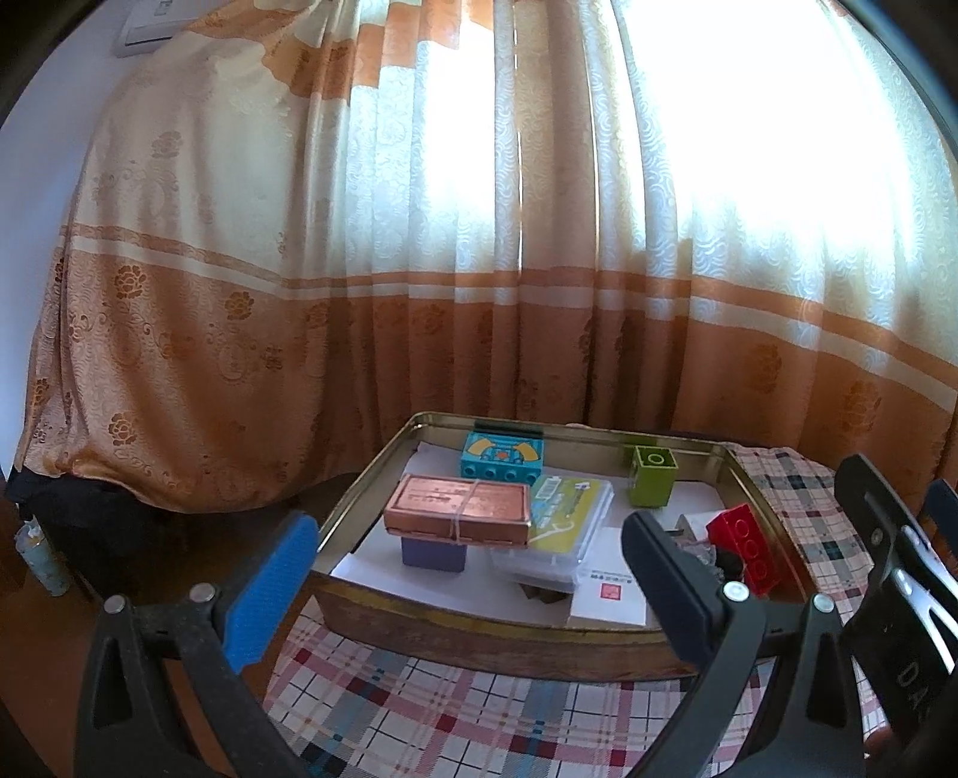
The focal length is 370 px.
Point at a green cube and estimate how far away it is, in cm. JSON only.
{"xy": [652, 475], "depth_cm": 24.8}
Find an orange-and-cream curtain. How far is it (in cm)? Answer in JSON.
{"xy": [418, 239], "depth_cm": 77.1}
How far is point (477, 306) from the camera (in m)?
0.72
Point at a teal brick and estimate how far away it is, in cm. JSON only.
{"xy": [503, 458], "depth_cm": 27.7}
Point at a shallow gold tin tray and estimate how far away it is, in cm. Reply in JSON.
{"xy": [479, 628], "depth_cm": 13.4}
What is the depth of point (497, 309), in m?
0.67
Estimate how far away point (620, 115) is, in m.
0.41
